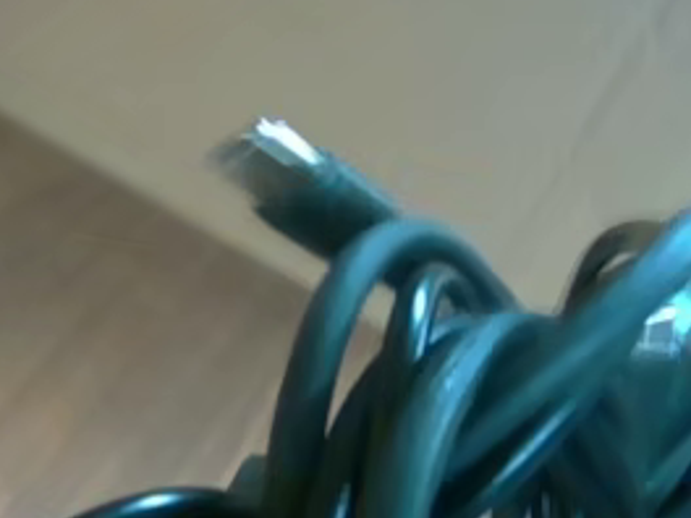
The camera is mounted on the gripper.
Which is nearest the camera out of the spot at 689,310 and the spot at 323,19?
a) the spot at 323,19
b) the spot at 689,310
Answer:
b)
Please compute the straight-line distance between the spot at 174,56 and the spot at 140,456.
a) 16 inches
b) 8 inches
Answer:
a)
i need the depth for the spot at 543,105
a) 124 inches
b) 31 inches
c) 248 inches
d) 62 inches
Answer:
b)
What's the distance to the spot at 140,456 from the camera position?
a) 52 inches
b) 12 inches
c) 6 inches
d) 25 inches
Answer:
d)
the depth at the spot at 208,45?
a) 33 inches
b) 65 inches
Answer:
a)
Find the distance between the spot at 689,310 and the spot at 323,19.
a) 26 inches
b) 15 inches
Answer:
a)
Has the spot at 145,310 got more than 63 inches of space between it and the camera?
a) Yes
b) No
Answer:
b)
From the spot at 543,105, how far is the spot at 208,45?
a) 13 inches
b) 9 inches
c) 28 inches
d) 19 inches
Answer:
a)
